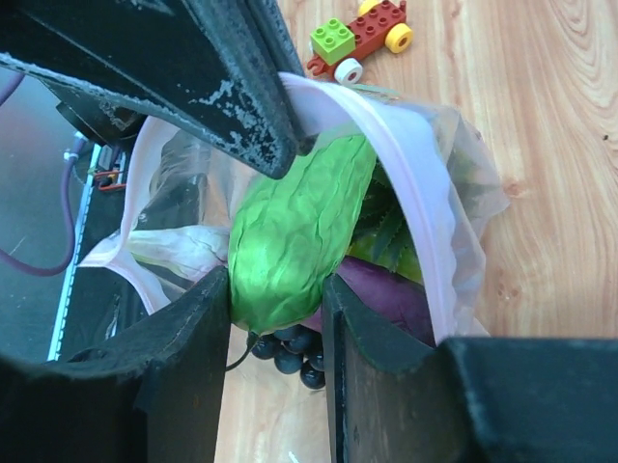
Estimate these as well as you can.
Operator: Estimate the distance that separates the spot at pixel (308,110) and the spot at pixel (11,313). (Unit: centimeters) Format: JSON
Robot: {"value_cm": 45.0}
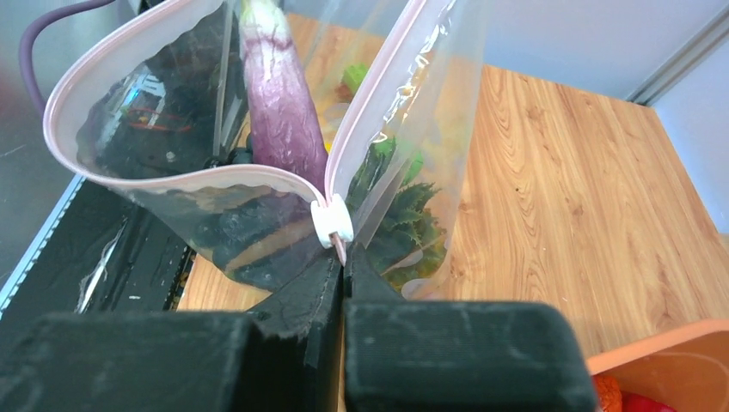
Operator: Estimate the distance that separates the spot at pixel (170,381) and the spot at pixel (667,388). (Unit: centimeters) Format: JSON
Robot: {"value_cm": 41.3}
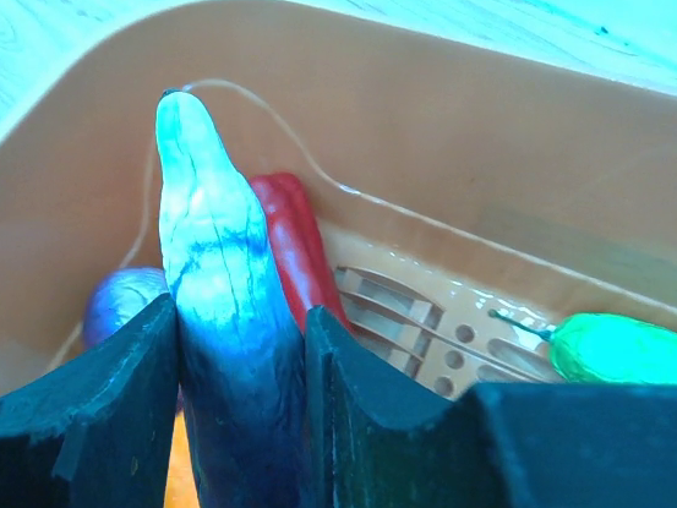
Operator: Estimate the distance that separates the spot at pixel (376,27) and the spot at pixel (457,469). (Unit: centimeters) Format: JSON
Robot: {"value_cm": 18.5}
